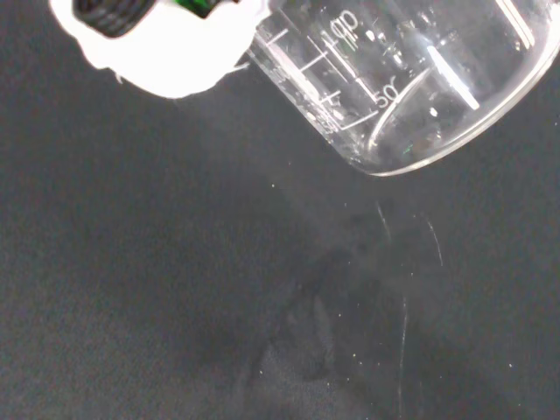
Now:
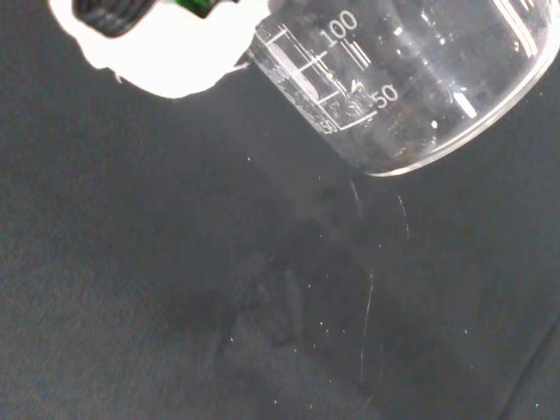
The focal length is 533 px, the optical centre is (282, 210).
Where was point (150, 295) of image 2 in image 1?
[177, 324]
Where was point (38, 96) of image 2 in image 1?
[67, 129]
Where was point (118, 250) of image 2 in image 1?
[145, 278]
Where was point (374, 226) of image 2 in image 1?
[404, 252]
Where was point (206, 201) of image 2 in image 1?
[232, 228]
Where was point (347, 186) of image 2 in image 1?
[374, 212]
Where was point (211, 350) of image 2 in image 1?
[240, 383]
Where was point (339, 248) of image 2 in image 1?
[369, 275]
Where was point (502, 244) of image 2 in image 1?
[543, 271]
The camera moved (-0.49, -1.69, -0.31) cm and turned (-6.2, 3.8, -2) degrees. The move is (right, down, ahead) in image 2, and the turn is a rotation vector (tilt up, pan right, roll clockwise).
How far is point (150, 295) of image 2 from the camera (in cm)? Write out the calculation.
In image 1: (177, 324)
Lens distortion: small
Without the rotation = (177, 324) rotated by (6.2, -3.8, 2) degrees = (139, 262)
Shift in y = 262 - 295 = -33 px
Pixels from centre = 262 - 210 = 52 px
Depth = (focal length * move down - pixels from centre * move ahead) / shift = (533 * (-1.69) - 52 * (-0.31)) / (-33) = (-900.77 - (-16.12)) / (-33) = -884.65 / (-33) = 26.8 cm
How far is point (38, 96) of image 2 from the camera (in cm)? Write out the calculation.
In image 1: (67, 129)
Lens distortion: small
Without the rotation = (67, 129) rotated by (6.2, -3.8, 2) degrees = (23, 57)
Shift in y = 57 - 96 = -39 px
Pixels from centre = 57 - 210 = -153 px
Depth = (focal length * move down - pixels from centre * move ahead) / shift = (533 * (-1.69) - (-153) * (-0.31)) / (-39) = (-900.77 - 47.43) / (-39) = -948.2 / (-39) = 24.3 cm
